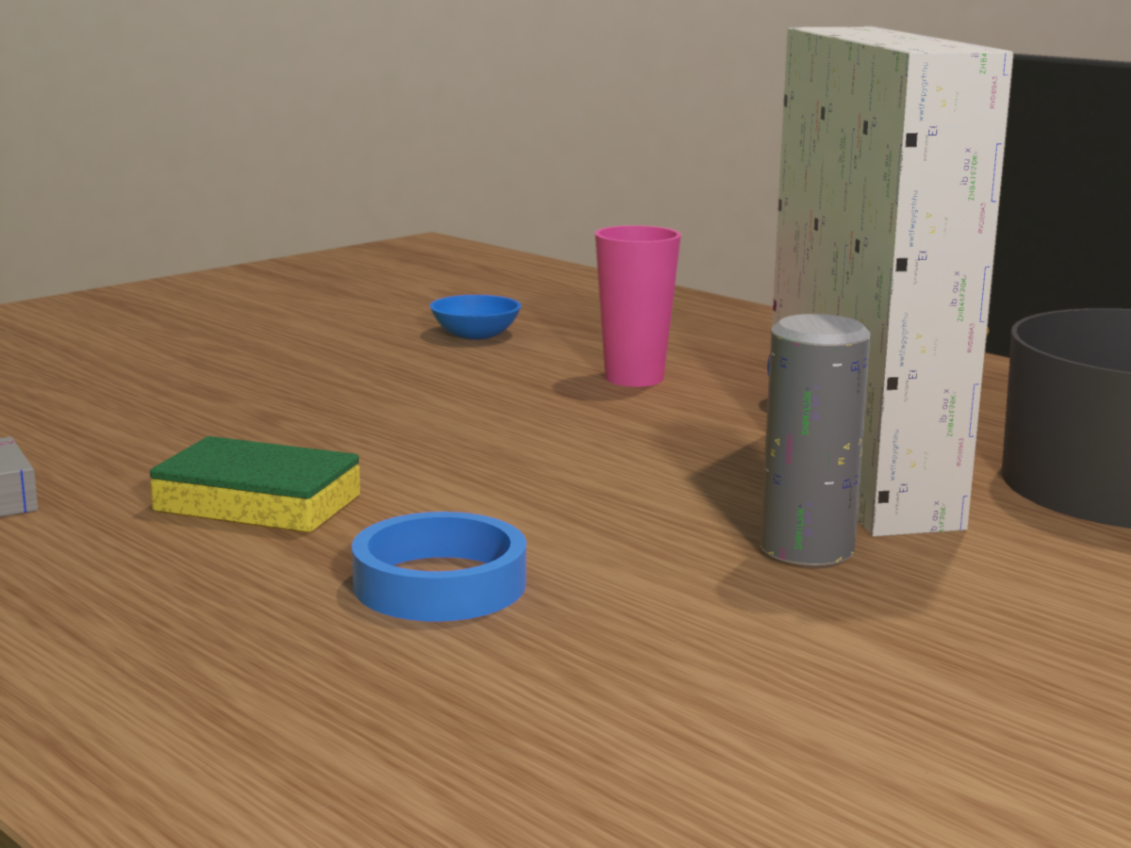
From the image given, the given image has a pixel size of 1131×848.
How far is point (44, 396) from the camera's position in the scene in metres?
1.162

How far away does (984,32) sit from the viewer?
13.351 feet

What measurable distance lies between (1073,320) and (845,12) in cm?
309.4

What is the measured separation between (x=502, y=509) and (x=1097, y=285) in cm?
148.8

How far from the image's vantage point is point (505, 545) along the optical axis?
0.852m

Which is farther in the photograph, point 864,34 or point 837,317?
point 864,34

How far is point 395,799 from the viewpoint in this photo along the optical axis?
637mm

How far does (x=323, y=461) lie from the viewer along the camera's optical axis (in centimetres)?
94.8

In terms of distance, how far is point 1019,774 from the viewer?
26.01 inches

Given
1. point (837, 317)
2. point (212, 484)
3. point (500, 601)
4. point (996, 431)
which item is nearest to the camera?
point (500, 601)

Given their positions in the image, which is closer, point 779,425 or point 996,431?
point 779,425

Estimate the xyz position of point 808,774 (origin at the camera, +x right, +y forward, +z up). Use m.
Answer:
(0.102, 0.660, -0.147)

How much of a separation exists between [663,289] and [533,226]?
2.795 m

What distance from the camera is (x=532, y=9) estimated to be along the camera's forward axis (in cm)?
377.8

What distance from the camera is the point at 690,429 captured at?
110.3 centimetres

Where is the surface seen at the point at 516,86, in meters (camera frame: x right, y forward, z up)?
(-0.121, 3.824, 0.824)

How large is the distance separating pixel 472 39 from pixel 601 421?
2.815m
